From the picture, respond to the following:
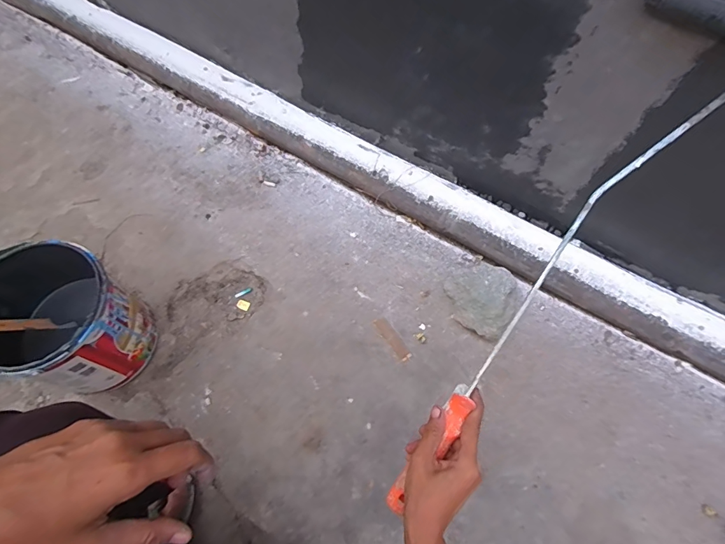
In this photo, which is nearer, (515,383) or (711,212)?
(711,212)

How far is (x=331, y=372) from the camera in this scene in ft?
2.278

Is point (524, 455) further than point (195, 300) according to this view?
No

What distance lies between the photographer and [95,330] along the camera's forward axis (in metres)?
0.526

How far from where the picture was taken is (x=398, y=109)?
0.699 m

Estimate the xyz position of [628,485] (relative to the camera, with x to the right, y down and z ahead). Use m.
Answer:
(0.407, 0.327, 0.650)

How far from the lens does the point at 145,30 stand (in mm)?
854

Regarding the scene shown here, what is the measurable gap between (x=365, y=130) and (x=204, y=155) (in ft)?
1.135

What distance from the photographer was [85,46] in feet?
3.039

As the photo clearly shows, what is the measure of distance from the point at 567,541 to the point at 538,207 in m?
0.520

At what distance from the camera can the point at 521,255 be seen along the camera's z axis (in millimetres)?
728

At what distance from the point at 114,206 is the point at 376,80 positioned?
0.553m

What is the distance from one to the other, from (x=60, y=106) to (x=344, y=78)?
0.650 metres

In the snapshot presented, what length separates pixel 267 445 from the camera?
2.107 feet

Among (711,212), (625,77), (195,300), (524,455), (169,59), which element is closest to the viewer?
(625,77)

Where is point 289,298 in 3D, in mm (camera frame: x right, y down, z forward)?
(-133, 48, 745)

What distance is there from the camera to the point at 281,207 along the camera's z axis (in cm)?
82.4

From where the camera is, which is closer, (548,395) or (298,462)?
(298,462)

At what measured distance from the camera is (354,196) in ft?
2.761

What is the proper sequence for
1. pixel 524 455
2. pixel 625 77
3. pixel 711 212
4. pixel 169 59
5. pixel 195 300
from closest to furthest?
1. pixel 625 77
2. pixel 711 212
3. pixel 524 455
4. pixel 195 300
5. pixel 169 59

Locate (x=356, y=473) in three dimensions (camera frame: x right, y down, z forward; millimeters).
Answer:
(-10, 311, 636)

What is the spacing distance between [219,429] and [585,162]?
68.7cm

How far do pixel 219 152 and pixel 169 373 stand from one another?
46.2 cm
